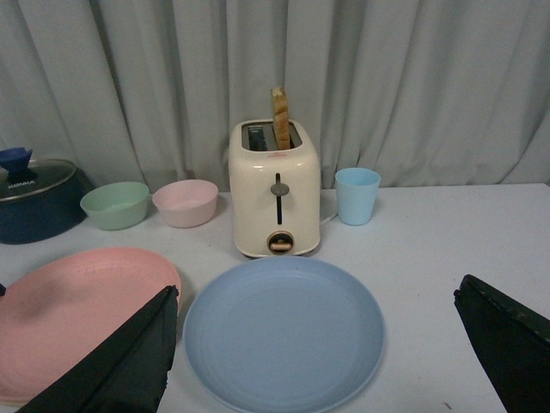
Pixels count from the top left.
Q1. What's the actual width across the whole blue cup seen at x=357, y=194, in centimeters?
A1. About 6.5 cm.

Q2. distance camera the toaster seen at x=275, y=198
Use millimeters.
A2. About 464 mm.

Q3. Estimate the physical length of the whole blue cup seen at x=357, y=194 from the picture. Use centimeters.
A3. About 10.3 cm.

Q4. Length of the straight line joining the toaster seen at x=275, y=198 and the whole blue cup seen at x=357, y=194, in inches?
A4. About 6.6 in.

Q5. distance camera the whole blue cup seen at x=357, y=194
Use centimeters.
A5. About 56.4 cm.

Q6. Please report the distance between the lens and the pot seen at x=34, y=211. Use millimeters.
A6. About 558 mm.

